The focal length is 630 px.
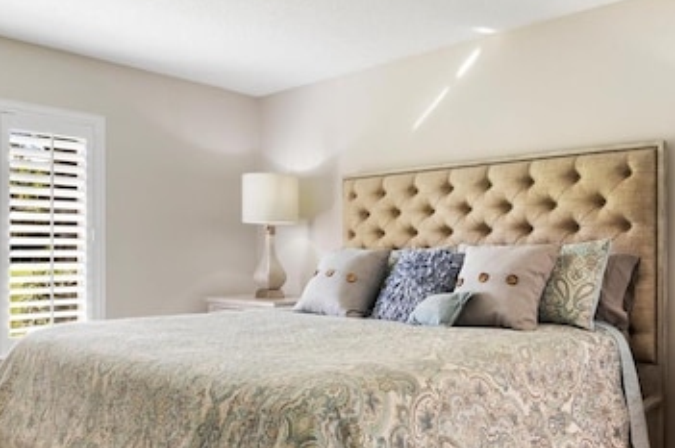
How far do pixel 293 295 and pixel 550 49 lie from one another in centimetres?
242

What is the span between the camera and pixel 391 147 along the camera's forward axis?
401cm

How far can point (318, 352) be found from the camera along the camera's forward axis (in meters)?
1.90

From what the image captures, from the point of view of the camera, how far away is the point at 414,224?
12.0ft

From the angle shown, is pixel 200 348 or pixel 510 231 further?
pixel 510 231

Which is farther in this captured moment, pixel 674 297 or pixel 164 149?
pixel 164 149

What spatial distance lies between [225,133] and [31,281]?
1.72 metres

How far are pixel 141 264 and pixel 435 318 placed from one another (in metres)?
2.40

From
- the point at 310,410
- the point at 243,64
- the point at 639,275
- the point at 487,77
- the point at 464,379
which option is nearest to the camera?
the point at 310,410

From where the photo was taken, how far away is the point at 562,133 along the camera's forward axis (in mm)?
3170

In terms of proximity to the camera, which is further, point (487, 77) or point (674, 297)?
point (487, 77)

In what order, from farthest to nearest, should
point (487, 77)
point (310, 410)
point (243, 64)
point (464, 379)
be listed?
point (243, 64) > point (487, 77) > point (464, 379) > point (310, 410)

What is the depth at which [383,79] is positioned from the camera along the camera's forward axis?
4.09 metres

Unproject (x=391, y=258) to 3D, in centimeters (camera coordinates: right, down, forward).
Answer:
(29, 18, 332)

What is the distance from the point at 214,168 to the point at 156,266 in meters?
0.84

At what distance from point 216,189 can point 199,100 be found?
64 cm

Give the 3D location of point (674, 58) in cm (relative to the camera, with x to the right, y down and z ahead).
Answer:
(154, -75, 283)

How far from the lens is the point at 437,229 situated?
11.6ft

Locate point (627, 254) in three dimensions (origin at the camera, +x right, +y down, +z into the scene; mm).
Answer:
(1312, 139, 2772)

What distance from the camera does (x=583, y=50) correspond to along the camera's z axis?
3.12 m

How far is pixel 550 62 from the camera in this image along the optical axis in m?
3.24

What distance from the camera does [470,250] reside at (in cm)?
285

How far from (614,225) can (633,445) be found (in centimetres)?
99
